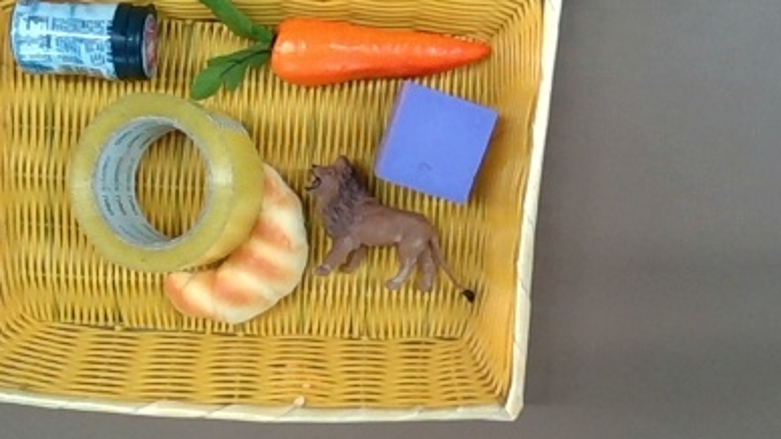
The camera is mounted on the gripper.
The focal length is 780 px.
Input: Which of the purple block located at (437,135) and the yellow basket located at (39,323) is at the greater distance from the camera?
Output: yellow basket
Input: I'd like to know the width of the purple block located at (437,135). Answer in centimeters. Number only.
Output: 6.1
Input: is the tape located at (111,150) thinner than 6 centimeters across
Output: No
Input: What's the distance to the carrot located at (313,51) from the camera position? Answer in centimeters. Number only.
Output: 49.6
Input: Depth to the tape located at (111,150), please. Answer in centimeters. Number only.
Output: 49.4
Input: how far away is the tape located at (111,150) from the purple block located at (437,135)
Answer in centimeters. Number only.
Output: 20.7
